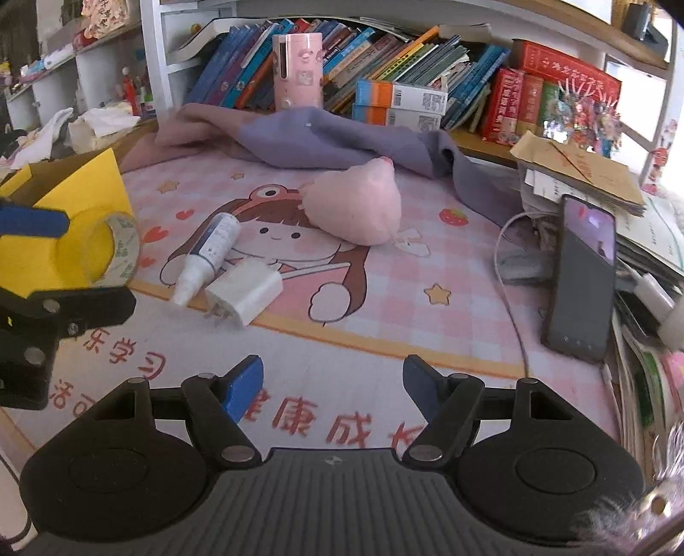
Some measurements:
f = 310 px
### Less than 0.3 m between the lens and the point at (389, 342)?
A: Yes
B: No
A

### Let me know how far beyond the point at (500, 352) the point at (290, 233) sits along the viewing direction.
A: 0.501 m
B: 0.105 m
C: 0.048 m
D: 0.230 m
B

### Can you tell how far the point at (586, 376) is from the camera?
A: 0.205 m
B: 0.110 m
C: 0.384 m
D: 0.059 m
A

